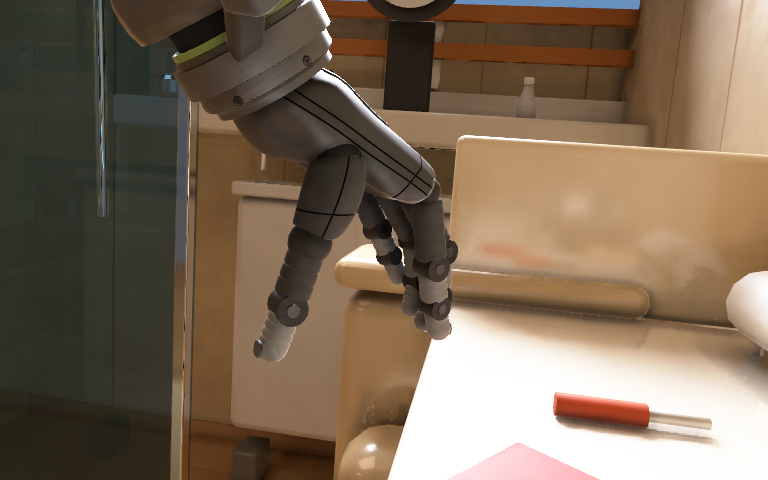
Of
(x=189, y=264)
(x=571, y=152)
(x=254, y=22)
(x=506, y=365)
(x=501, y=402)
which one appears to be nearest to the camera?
(x=254, y=22)

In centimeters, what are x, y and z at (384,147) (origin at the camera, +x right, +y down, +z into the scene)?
(0.0, -3.9, 25.0)

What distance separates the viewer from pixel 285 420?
1720mm

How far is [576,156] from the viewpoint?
67.9cm

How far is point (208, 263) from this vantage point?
77.98 inches

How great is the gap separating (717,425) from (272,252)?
136.8cm

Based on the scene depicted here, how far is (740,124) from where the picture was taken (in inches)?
34.18

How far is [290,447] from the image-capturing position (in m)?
2.01

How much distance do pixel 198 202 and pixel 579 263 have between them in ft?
5.02

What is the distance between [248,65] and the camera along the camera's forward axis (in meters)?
0.21

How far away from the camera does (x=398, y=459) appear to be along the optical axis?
13.27 inches

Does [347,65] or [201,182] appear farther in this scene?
[201,182]

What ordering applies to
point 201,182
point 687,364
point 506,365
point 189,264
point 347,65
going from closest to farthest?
1. point 506,365
2. point 687,364
3. point 189,264
4. point 347,65
5. point 201,182

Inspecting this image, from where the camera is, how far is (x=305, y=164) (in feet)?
0.93

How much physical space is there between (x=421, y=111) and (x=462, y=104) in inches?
8.79

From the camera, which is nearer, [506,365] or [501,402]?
[501,402]

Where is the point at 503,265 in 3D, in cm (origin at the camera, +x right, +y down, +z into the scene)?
(14.4, 3.1, 71.0)

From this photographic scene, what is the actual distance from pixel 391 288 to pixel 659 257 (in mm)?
313

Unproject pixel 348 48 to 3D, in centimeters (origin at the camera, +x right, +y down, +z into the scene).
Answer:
(-10.3, -55.3, 170.2)

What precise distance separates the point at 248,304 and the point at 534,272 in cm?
115.1

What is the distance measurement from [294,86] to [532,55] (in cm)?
153.0

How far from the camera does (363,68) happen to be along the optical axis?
1.81m

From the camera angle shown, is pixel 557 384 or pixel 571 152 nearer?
pixel 557 384
